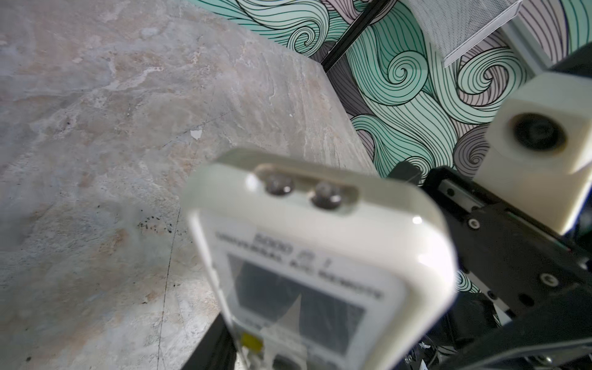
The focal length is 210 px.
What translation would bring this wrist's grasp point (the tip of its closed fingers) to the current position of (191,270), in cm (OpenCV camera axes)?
(-11.0, 3.2, 13.6)

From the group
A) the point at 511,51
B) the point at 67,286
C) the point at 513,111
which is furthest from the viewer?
the point at 511,51

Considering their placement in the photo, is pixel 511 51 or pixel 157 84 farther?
pixel 511 51

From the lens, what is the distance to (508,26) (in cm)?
48.3

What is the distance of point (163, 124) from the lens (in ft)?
0.922

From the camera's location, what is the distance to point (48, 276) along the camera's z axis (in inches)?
6.52

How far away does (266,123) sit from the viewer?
422mm

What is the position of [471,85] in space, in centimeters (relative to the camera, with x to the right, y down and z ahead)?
(48.7, -26.5, 56.2)

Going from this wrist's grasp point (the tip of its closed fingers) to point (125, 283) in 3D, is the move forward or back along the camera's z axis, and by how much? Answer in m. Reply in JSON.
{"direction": "forward", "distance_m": 0.098}

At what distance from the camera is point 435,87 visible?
61.4 centimetres

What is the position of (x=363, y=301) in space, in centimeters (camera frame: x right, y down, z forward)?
(1.3, 1.9, 3.7)

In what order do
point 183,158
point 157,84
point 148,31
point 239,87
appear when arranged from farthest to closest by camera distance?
point 239,87
point 148,31
point 157,84
point 183,158

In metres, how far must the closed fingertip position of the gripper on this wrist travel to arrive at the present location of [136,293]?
0.180

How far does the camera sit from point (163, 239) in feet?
0.740

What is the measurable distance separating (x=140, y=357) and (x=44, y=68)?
293 millimetres

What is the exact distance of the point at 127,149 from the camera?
0.240 meters

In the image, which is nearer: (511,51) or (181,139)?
(181,139)

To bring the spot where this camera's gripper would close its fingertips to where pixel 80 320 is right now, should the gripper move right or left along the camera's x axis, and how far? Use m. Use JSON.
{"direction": "left", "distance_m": 0.169}

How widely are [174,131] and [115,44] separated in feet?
0.450

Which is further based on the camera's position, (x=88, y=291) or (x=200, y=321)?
(x=200, y=321)

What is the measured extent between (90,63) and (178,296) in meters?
0.281

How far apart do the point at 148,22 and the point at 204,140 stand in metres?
0.213

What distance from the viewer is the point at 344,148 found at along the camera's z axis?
60.2 cm

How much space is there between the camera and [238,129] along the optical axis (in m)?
0.365

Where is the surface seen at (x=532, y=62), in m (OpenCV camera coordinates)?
(0.544, -0.270, 0.468)

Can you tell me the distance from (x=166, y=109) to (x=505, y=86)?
76.3cm

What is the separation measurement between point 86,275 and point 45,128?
0.465 ft
